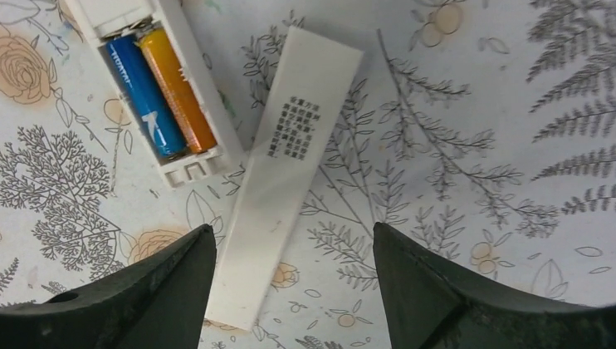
Please estimate how far the spot at 418,211 lies from the spot at 6,206. [inches] Leave out the unit.
7.8
Let me know the depth of the spot at 173,208. [inches] Leave out the unit.
6.6
Estimate the camera's range to the spot at 162,299. [inches] Leave out the unit.
3.5
In terms of depth, which comes first from the camera: the spot at 563,144 or the spot at 278,317?
spot at 563,144
From the camera, how far is the spot at 6,206 (inches)? Leave out the unit.
6.7
i need the depth for the spot at 15,254
[inches] Leave out the unit.
7.1
